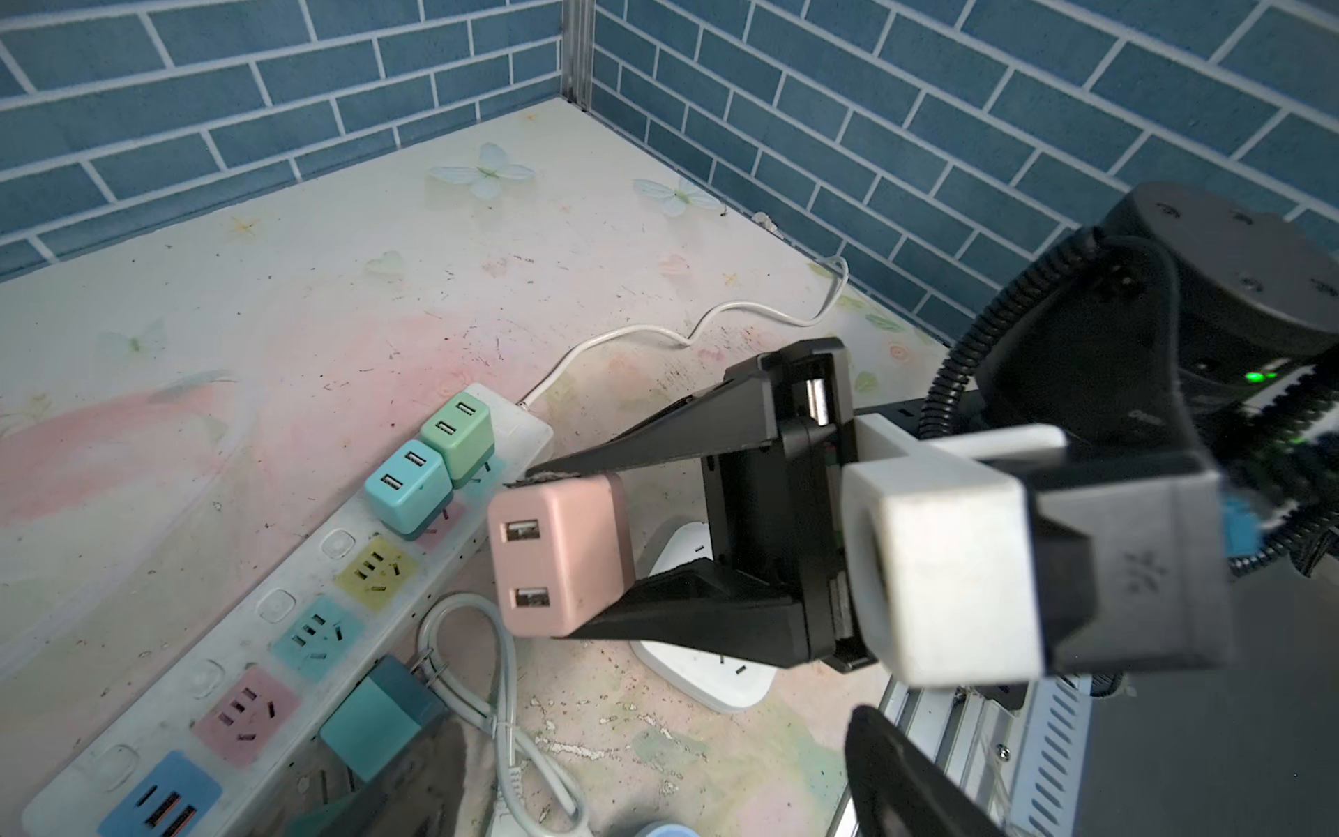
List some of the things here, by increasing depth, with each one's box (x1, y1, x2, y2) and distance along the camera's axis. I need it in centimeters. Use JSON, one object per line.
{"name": "white plastic device", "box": [841, 415, 1066, 687], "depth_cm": 7.4}
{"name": "white power strip", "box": [22, 384, 552, 837], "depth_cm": 24.7}
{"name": "teal cube", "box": [319, 656, 446, 782], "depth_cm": 25.6}
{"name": "teal cube", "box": [364, 439, 453, 539], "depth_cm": 27.0}
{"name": "teal cube", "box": [420, 392, 494, 488], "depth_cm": 29.4}

